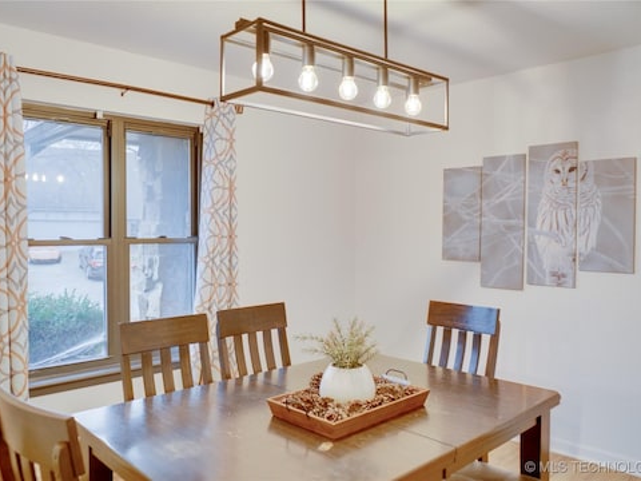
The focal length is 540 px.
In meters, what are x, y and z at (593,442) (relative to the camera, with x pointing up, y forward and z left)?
(-1.20, 3.25, -1.62)

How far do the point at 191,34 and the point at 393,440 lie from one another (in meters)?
2.26

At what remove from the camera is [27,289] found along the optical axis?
264cm

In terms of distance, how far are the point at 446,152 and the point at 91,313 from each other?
262 centimetres

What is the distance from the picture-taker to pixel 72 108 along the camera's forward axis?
2940mm

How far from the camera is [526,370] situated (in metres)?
3.52

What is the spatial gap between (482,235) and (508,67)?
1099mm

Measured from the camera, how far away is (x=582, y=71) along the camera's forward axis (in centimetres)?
327

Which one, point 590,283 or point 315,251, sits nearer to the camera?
point 590,283

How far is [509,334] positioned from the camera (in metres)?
3.61

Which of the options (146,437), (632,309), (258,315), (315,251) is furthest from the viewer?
(315,251)

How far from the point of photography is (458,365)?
256 centimetres

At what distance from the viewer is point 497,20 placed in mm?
2651

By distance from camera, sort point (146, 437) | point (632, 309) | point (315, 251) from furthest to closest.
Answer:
point (315, 251) → point (632, 309) → point (146, 437)

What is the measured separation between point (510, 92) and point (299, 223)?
68.3 inches

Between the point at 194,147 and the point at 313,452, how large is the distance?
8.17 feet

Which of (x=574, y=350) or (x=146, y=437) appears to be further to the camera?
(x=574, y=350)

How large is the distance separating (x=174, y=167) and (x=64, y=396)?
5.02 feet

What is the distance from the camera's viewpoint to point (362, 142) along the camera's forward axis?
448 centimetres

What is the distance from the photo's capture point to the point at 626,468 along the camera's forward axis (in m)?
3.10

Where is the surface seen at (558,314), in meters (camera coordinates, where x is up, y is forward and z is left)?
(-0.46, 3.38, -1.47)

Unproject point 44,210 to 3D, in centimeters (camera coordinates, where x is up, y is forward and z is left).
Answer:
(17, 294, 153)

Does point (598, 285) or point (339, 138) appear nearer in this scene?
point (598, 285)
